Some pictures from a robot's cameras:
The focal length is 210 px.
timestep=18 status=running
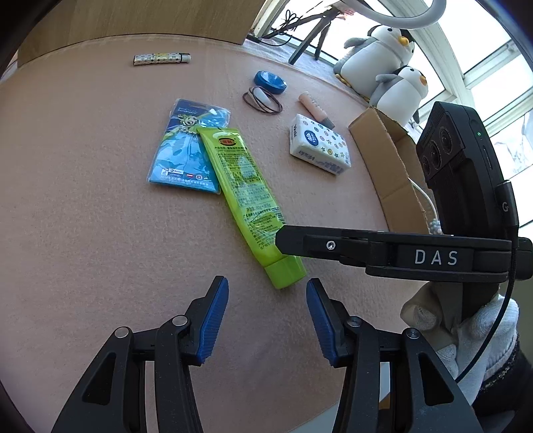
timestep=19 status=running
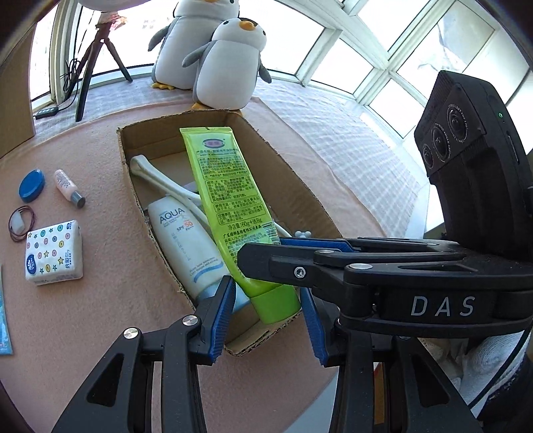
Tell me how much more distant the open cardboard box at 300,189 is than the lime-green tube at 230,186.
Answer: Roughly 11.2 centimetres.
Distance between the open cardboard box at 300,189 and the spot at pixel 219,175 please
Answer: Roughly 13.3 centimetres.
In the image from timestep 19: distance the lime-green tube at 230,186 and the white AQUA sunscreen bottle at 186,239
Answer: Roughly 7.9 centimetres.
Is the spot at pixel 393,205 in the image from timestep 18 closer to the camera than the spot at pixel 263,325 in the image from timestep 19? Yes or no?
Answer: No.
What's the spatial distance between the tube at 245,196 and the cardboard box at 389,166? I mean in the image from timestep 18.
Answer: Roughly 23.0 centimetres.
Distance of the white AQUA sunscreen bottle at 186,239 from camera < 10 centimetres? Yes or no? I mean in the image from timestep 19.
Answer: No.
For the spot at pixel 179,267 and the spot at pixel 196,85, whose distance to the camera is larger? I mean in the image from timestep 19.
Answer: The spot at pixel 196,85.
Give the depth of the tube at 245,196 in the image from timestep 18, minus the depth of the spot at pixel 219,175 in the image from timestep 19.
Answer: 2.7 centimetres.
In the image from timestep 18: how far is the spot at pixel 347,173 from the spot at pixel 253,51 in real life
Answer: Roughly 31.0 centimetres.
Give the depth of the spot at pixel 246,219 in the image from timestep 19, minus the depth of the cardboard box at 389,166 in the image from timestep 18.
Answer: -12.8 centimetres.
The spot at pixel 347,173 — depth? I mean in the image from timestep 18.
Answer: Roughly 26.3 centimetres.
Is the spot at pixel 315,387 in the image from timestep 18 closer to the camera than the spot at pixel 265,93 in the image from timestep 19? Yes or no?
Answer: Yes.
